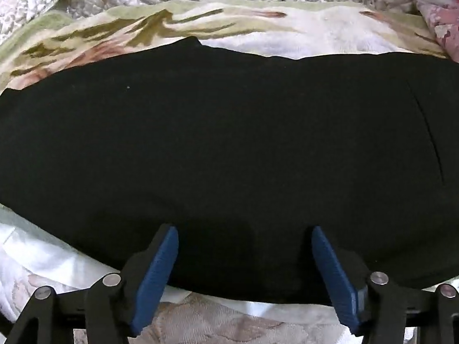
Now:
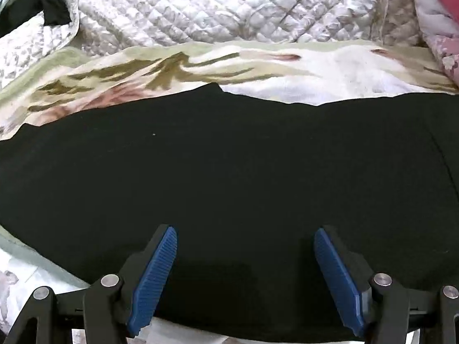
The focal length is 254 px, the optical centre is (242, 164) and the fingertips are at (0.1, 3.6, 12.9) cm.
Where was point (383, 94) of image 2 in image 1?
[367, 52]
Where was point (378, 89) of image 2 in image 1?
[363, 47]
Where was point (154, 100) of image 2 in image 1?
[133, 55]
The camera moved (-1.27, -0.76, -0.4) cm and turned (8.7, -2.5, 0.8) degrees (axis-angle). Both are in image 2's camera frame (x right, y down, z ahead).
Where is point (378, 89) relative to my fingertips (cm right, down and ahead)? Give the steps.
In image 1: (363, 47)
Lens distortion: too large to triangulate
Depth by eye ≈ 24.7 cm
Right of the camera ≈ 15.3 cm
Down from the camera ≈ -8.5 cm
From the fingertips = (right, down, depth) − fingertips = (15.3, -8.5, 24.7) − (0.1, 3.6, 12.9) = (15.2, -12.1, 11.8) cm
Would closing now pinch that exact spot? no
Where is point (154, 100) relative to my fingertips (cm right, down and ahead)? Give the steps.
In image 1: (133, 55)
Lens distortion: too large to triangulate
Depth by eye ≈ 26.8 cm
Right of the camera ≈ -9.9 cm
Down from the camera ≈ -7.3 cm
From the fingertips = (right, down, depth) − fingertips = (-9.9, -7.3, 26.8) − (0.1, 3.6, 12.9) = (-10.0, -10.9, 13.9) cm
Would closing now pinch that exact spot? no
